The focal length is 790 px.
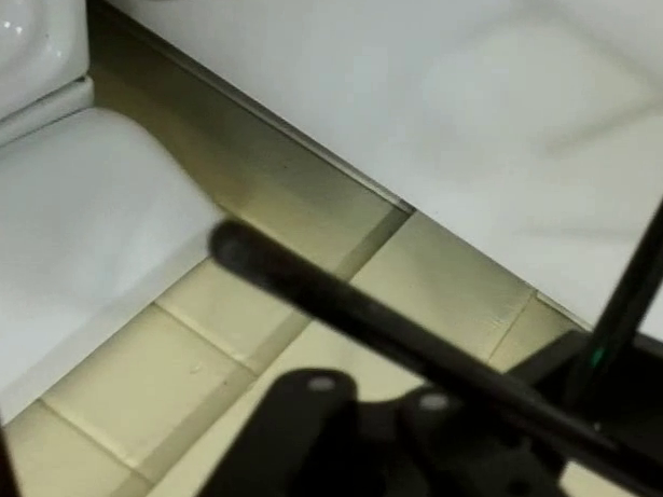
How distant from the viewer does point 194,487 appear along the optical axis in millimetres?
415

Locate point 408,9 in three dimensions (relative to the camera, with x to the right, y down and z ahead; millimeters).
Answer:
(39, -120, 399)

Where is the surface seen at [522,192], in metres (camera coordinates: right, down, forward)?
(0.106, -0.031, 0.430)

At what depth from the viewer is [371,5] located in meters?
0.410

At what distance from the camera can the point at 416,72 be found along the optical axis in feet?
1.378

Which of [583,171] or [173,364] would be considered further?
[173,364]

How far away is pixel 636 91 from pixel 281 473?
1.003 feet

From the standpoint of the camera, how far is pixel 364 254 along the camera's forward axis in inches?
20.67

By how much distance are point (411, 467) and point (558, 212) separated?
34.2 centimetres

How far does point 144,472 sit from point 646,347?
34.2 centimetres

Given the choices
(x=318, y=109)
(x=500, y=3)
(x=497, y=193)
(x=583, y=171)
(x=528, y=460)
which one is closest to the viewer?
(x=528, y=460)

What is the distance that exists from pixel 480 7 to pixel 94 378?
0.284 metres

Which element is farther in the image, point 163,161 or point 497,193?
point 163,161

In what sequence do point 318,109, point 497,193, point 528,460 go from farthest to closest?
point 318,109 → point 497,193 → point 528,460

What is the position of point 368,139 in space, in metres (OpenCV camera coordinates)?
(0.022, -0.064, 0.468)

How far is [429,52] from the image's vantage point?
0.407 metres

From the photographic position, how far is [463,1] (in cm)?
37.7

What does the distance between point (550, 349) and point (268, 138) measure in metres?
0.445

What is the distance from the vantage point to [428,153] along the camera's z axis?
0.449 metres

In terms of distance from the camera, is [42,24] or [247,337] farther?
[247,337]

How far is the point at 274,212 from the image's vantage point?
535 millimetres

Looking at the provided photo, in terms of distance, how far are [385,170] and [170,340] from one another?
159 mm

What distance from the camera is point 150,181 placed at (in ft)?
1.564
